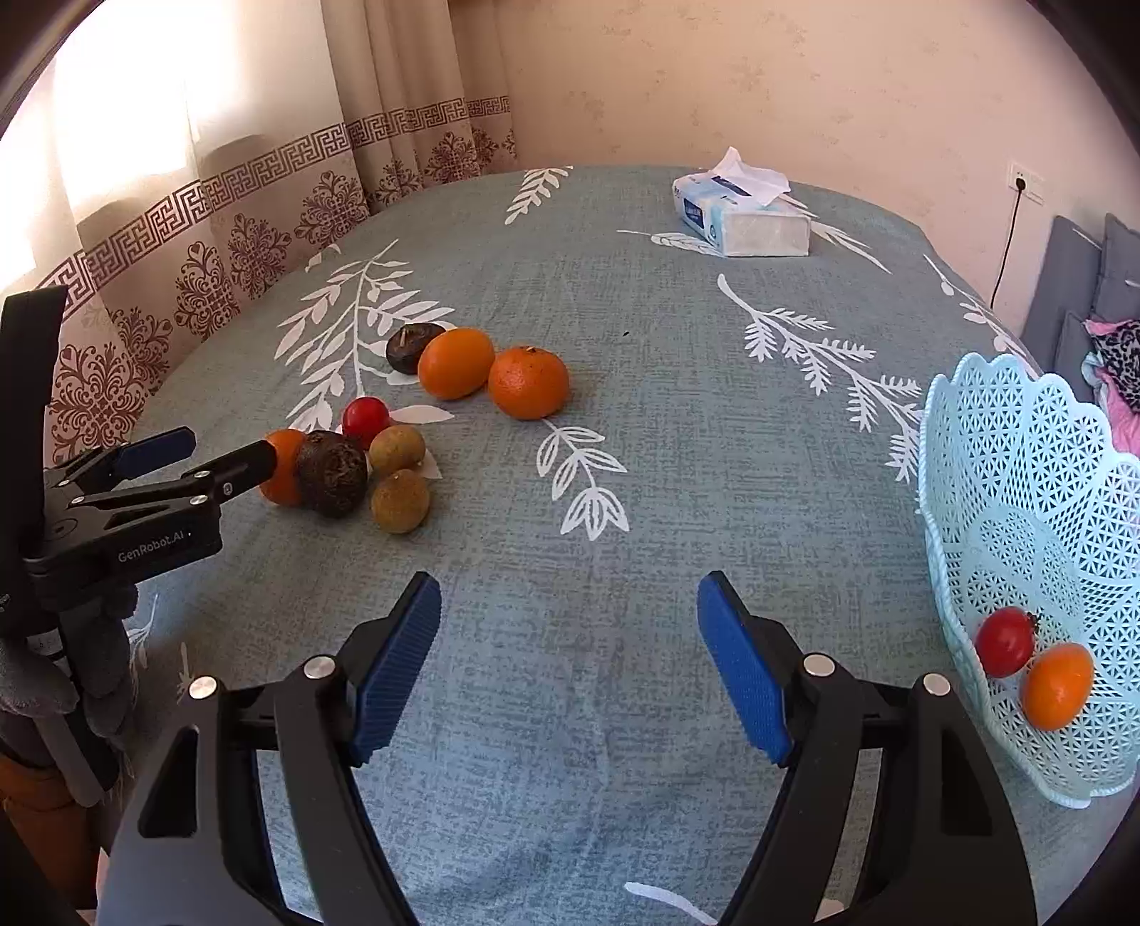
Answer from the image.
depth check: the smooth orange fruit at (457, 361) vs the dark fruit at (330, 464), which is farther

smooth orange fruit

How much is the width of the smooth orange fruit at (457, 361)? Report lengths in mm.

44

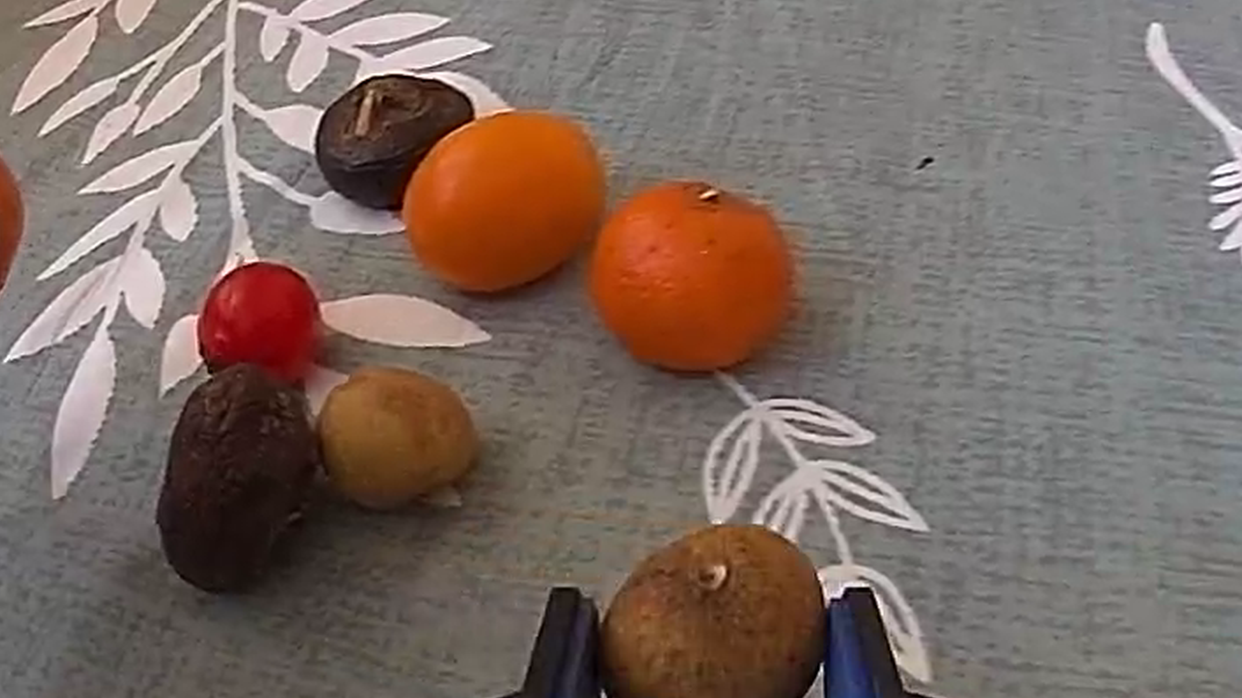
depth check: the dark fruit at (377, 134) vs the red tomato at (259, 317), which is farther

dark fruit

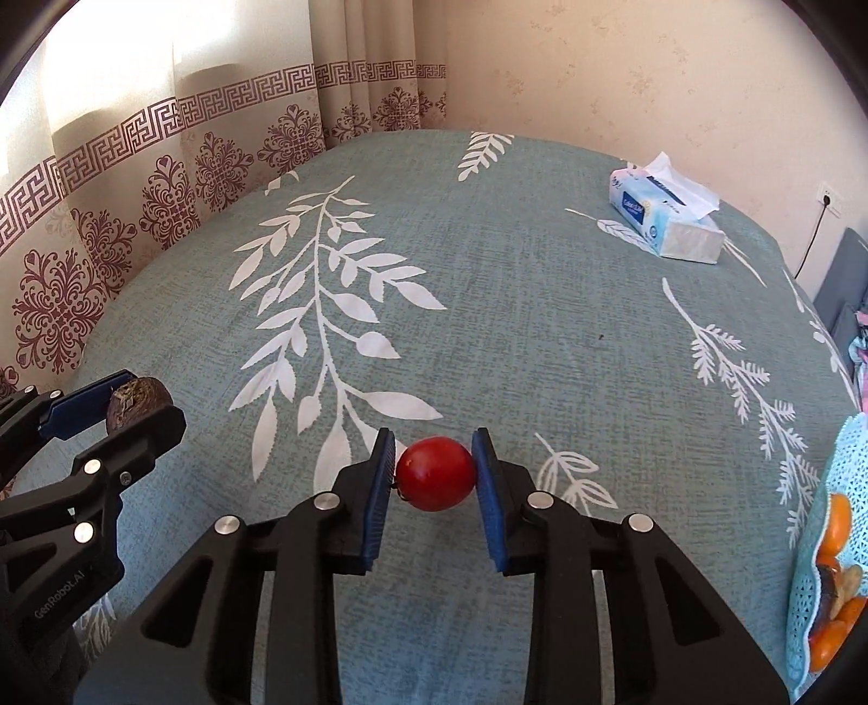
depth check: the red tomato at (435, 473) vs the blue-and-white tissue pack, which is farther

blue-and-white tissue pack

